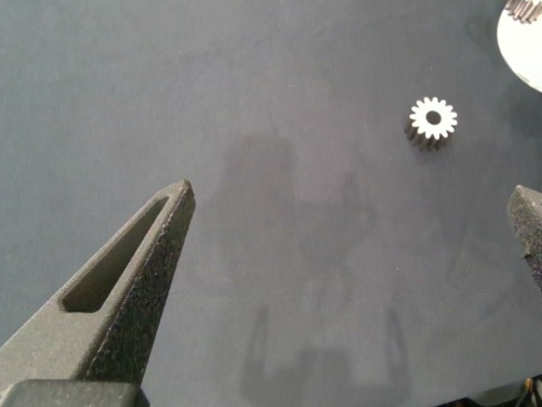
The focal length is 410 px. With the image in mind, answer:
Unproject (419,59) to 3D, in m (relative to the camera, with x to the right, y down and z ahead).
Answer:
(0.153, -0.148, 0.402)

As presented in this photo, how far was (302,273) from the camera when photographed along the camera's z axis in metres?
0.351

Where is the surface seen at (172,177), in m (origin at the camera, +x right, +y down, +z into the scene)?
(-0.090, -0.024, 0.389)

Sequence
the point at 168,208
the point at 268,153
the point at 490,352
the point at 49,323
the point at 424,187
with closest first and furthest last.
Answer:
the point at 49,323 → the point at 168,208 → the point at 490,352 → the point at 424,187 → the point at 268,153

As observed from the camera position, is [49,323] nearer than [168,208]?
Yes

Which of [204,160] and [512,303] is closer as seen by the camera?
[512,303]

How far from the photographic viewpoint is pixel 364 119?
1.272ft

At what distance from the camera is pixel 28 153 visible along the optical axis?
409 millimetres

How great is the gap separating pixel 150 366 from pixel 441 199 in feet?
0.944

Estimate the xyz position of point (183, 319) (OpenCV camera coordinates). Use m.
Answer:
(-0.072, 0.098, 0.350)

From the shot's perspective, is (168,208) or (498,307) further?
(498,307)

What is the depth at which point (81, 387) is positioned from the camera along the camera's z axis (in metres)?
0.064

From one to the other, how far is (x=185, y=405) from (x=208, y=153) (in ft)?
0.713

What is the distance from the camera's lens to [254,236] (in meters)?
0.365

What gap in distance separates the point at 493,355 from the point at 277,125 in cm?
27.9

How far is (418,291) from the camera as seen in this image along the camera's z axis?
33.6 centimetres

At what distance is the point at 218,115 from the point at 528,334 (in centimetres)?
34.2

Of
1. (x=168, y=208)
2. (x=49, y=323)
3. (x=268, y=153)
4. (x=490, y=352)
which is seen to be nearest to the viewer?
(x=49, y=323)

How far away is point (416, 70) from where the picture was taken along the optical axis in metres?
0.398

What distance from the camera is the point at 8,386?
67 mm

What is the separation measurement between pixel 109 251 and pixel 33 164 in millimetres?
364

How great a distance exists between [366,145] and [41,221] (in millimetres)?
302

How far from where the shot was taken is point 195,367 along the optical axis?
1.107ft
